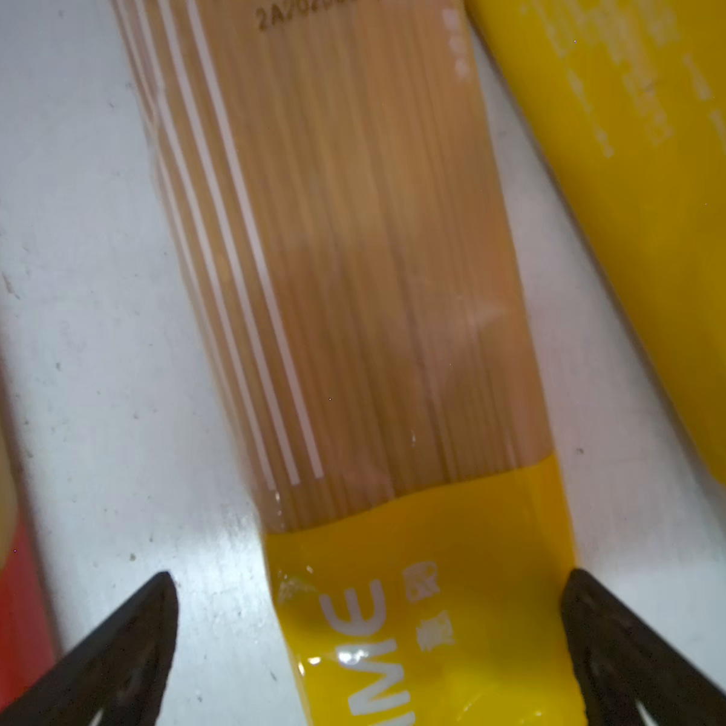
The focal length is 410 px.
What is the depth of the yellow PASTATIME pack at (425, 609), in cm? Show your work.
Actual size ≈ 6.7 cm
Endpoints: (282, 630), (561, 590)
Size in the image = √((561 − 282)² + (630 − 590)²) = 282 px
Depth = focal length × actual size / size in the image = 410 × 6.7 / 282 = 9.7 cm
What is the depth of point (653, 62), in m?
0.090
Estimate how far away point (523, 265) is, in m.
0.115
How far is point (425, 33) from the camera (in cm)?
9.2
